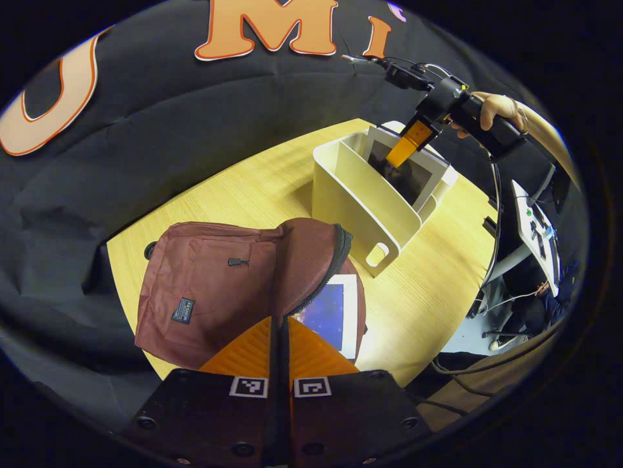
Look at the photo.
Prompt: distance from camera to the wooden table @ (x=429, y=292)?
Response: 16.2 inches

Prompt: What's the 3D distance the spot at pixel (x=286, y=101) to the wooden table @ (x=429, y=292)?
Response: 25.1 inches

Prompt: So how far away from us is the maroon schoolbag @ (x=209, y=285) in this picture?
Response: 12.2 inches

